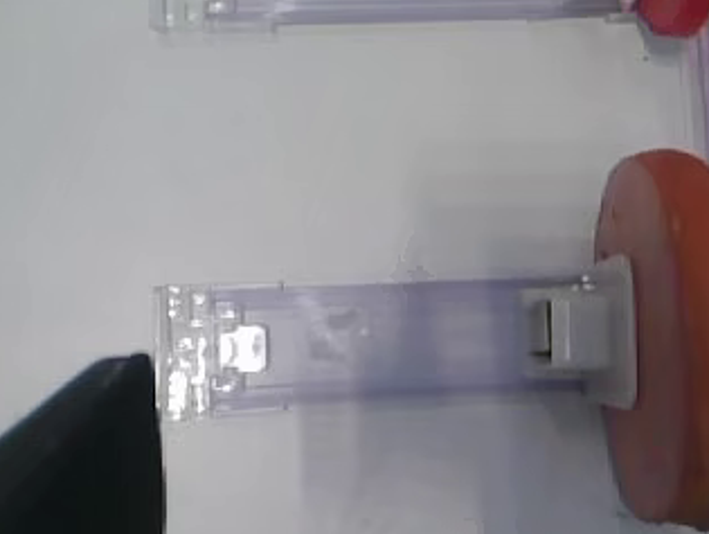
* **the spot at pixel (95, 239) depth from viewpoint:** 33 cm
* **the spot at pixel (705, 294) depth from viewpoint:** 24 cm
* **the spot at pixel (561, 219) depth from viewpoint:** 34 cm
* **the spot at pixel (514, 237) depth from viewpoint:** 33 cm
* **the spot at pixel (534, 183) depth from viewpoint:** 34 cm
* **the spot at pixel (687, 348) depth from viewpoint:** 24 cm
